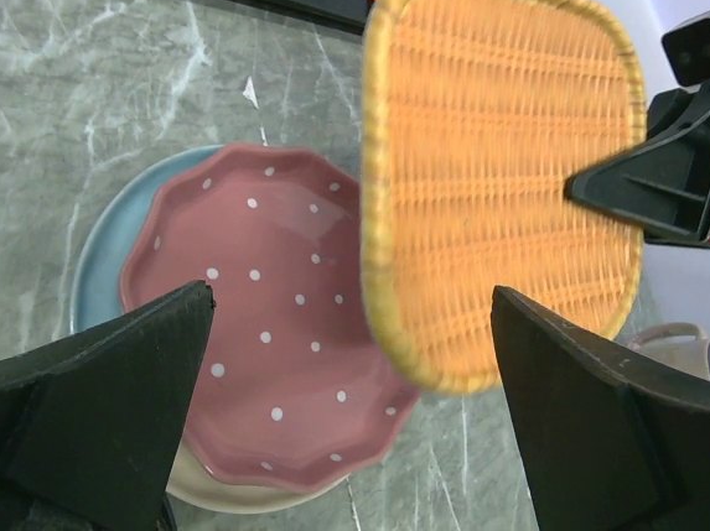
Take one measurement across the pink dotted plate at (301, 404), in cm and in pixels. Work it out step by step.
Actual size ≈ 18.3 cm
Opposite edges: (214, 154), (310, 490)
Size in the image = sqrt((310 - 214)^2 + (490 - 154)^2) = 349 px
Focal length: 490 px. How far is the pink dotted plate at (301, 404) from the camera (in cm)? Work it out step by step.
Depth = focal length * actual size / size in the image = 490 * 18.3 / 349 = 25.7 cm
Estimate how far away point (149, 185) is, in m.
0.26
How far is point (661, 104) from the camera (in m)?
0.31
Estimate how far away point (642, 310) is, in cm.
66.9
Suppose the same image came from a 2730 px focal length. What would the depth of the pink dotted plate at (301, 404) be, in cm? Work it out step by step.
Depth = focal length * actual size / size in the image = 2730 * 18.3 / 349 = 143.1 cm
